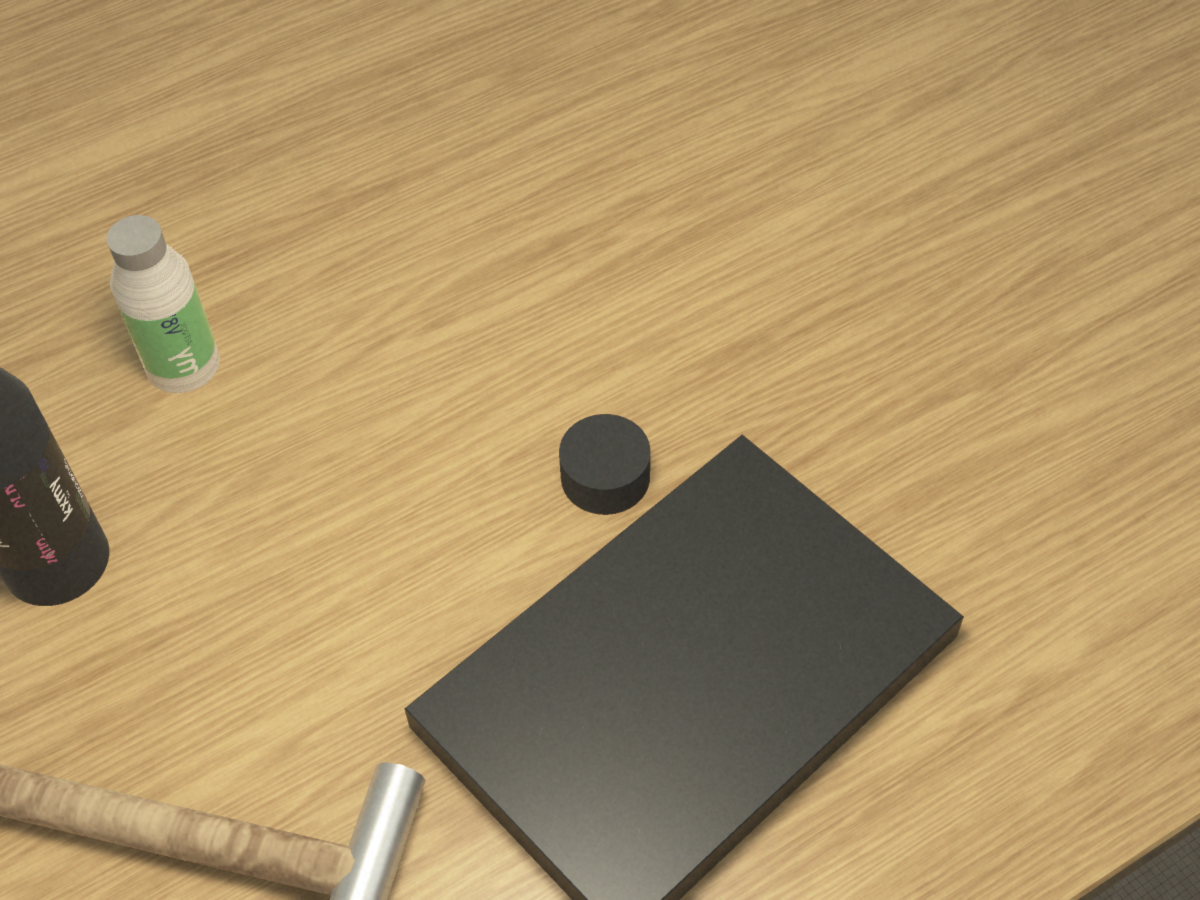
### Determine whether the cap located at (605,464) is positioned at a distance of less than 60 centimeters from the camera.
no

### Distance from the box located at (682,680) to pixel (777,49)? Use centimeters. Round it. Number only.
51

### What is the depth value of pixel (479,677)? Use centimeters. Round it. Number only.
84

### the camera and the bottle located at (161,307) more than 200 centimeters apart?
no

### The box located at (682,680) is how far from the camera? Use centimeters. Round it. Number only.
83

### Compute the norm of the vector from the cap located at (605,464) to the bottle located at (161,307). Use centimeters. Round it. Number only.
27

